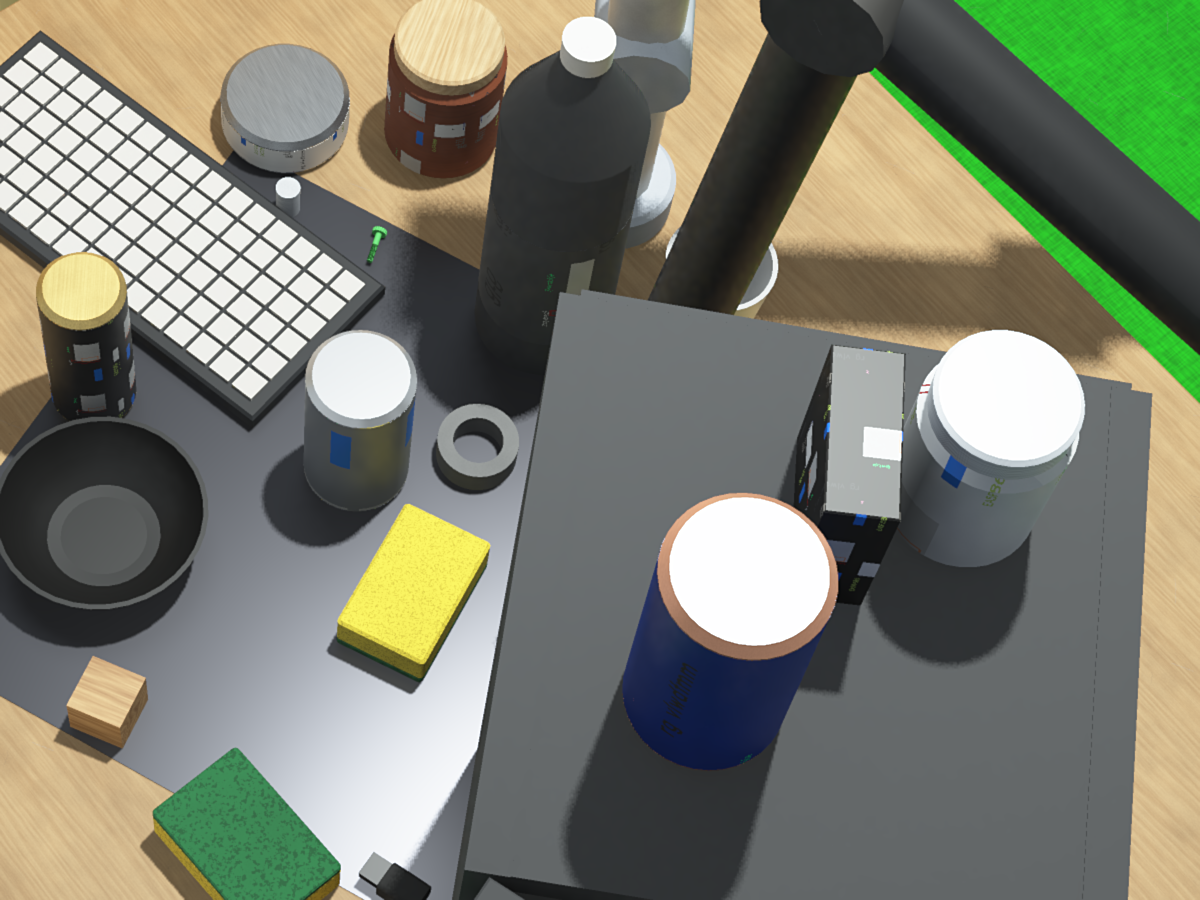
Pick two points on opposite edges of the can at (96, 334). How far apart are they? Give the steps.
True span: about 5.1 cm
Edges: (43, 340), (130, 331)
Span in the image = sqrt((130 - 43)^2 + (340 - 331)^2) = 87 px
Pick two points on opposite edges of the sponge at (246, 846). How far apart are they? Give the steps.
True span: about 6.7 cm
Edges: (202, 886), (290, 808)
Span in the image = sqrt((290 - 202)^2 + (886 - 808)^2) = 118 px
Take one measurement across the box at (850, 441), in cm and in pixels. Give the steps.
True span: about 10.8 cm
Edges: (842, 603), (855, 348)
Span in the image = sqrt((855 - 842)^2 + (603 - 348)^2) = 255 px
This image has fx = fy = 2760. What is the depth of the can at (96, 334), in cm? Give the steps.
Depth = focal length * true span / span in the image = 2760 * 5.1 / 87 = 161.8 cm
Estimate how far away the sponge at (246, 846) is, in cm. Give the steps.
Depth = focal length * true span / span in the image = 2760 * 6.7 / 118 = 156.7 cm
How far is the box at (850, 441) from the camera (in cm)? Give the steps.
Depth = focal length * true span / span in the image = 2760 * 10.8 / 255 = 116.9 cm
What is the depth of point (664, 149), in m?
1.837
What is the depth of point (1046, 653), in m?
1.125
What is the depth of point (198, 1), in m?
1.890
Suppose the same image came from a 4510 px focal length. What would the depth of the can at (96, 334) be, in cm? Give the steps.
Depth = focal length * true span / span in the image = 4510 * 5.1 / 87 = 264.4 cm
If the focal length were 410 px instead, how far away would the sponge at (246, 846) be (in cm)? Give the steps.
Depth = focal length * true span / span in the image = 410 * 6.7 / 118 = 23.3 cm
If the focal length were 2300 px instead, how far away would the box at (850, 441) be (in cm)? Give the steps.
Depth = focal length * true span / span in the image = 2300 * 10.8 / 255 = 97.4 cm
